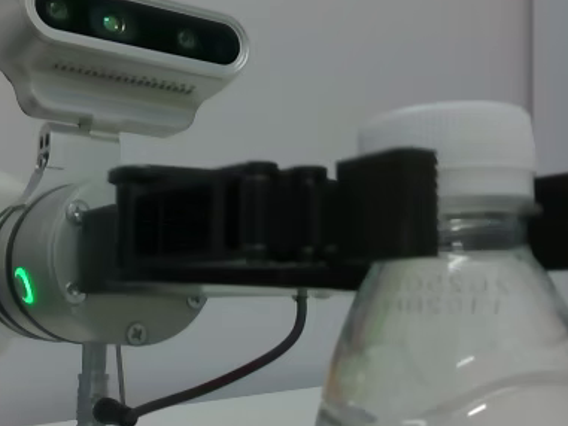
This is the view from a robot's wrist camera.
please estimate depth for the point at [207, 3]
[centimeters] 72.4 cm
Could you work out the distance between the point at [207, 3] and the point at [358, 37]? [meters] 0.128 m
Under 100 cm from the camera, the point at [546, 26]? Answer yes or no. Yes
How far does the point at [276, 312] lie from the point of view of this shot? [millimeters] 783 mm
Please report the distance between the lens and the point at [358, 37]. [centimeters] 75.6 cm
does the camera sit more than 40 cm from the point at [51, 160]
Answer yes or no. No
